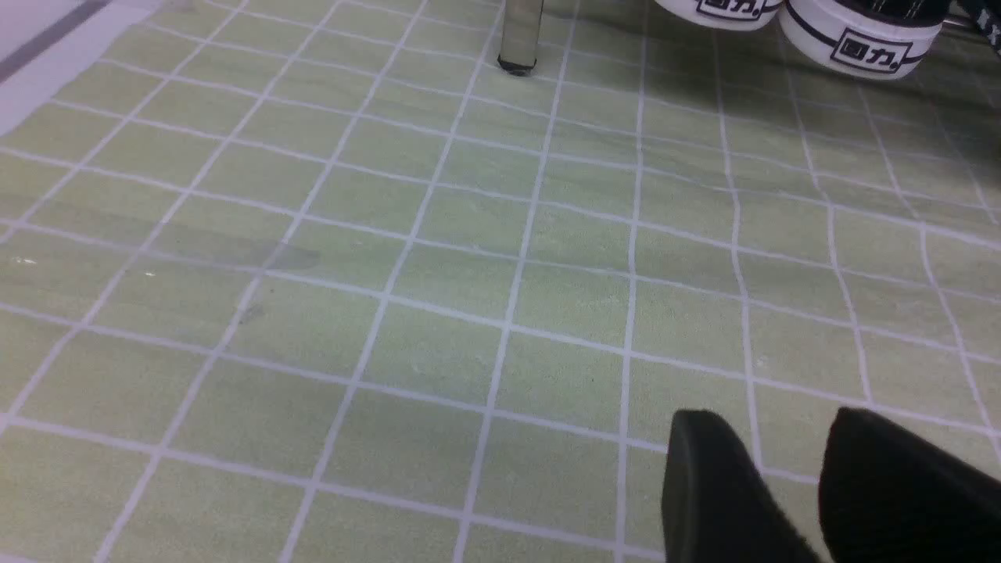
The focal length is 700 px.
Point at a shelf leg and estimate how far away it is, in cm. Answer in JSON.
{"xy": [521, 32], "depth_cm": 39.6}
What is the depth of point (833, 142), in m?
0.40
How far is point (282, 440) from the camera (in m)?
0.23
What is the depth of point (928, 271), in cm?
33.6
